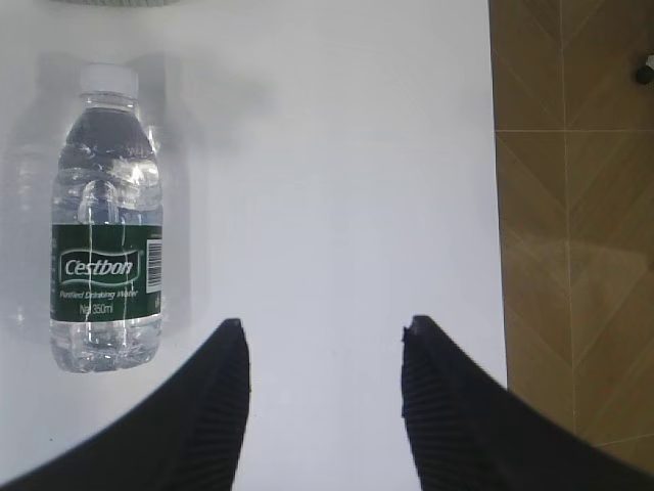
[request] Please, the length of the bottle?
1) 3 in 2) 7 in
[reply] 2
